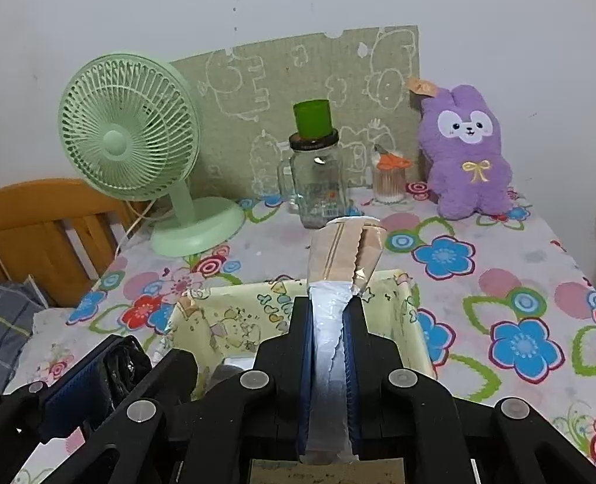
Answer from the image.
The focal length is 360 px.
the spot at pixel <301, 3> z distance from camera - 495 mm
lens-to-spot at pixel <215, 420> distance - 69 mm
greater camera distance (the spot at pixel <177, 295>, the spot at pixel <594, 265>) - The spot at pixel <594, 265>
